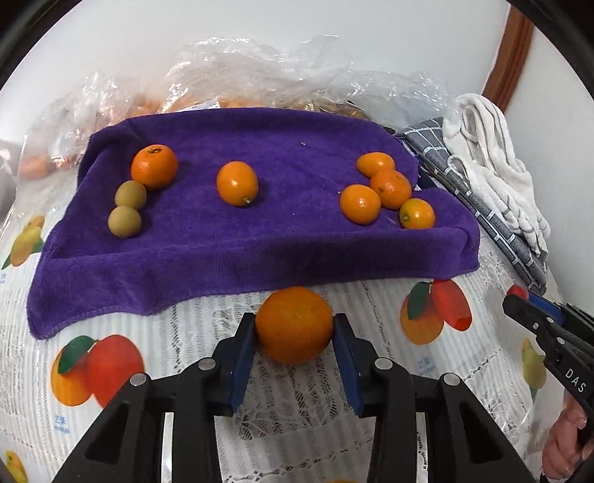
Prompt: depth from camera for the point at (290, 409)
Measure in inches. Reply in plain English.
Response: The point at (290, 409) sits 3.9 in from the camera.

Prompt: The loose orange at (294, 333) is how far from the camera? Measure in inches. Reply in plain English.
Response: Along the camera's viewing axis, the loose orange at (294, 333) is 3.9 in out.

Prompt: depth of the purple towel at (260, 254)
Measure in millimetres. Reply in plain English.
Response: In this image, the depth of the purple towel at (260, 254) is roughly 119 mm.

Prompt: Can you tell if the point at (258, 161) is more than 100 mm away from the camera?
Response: Yes

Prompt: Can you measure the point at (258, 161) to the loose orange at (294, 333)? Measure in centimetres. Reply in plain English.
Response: The direct distance between the point at (258, 161) and the loose orange at (294, 333) works out to 17.7 cm.

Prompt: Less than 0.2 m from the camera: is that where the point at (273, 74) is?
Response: No

